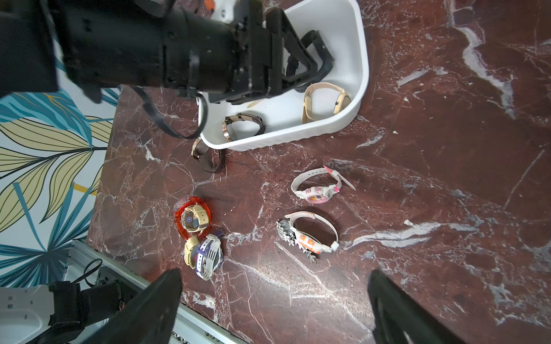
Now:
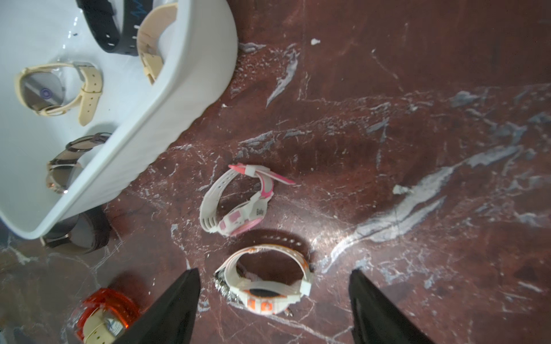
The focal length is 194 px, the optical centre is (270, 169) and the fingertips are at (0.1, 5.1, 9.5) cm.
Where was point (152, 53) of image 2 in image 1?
[309, 96]
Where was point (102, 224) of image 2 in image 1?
[223, 161]
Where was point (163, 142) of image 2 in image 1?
[293, 138]
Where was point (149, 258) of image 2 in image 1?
[238, 194]
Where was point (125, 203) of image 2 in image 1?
[242, 157]
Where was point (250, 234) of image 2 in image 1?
[310, 208]
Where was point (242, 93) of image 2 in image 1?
[345, 136]
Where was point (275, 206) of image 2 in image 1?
[334, 200]
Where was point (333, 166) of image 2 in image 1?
[377, 194]
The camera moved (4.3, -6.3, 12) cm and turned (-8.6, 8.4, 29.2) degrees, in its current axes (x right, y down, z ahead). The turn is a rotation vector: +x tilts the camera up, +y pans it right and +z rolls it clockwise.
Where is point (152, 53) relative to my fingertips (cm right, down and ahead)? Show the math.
Match in image 1: (309, 96)
Lens distortion: small
With the camera's turn undone = (309, 96) rotated by (8.6, -8.4, -29.2) degrees = (232, 59)
Disparity in x = 232 - 152 = 80 px
Pixels from centre = 232 - 270 = -38 px
Depth = (focal length * move right - pixels from centre * move ahead) / disparity = (194 * 4.3 - (-38) * 12) / 80 = (834.2 - (-456)) / 80 = 1290.2 / 80 = 16.1 cm
Right of the camera ~ -9.8 cm
Down from the camera ~ -9.0 cm
Offset = (right, down, depth) - fingertips = (-9.8, -9.0, 16.1) - (0.1, 5.1, 9.5) = (-9.9, -14.1, 6.6) cm
If I closed now, would that point be between the fingertips? no
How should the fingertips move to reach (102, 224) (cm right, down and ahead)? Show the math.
Match in image 1: (223, 161)
Lens distortion: small
With the camera's turn undone = (223, 161) rotated by (8.6, -8.4, -29.2) degrees = (187, 165)
Disparity in x = 187 - 102 = 85 px
Pixels from centre = 187 - 270 = -83 px
Depth = (focal length * move right - pixels from centre * move ahead) / disparity = (194 * 4.3 - (-83) * 12) / 85 = (834.2 - (-996)) / 85 = 1830.2 / 85 = 21.5 cm
Right of the camera ~ -18.7 cm
Down from the camera ~ 5.8 cm
Offset = (right, down, depth) - fingertips = (-18.7, 5.8, 21.5) - (0.1, 5.1, 9.5) = (-18.8, 0.7, 12.0) cm
If I closed now, would that point be between the fingertips? no
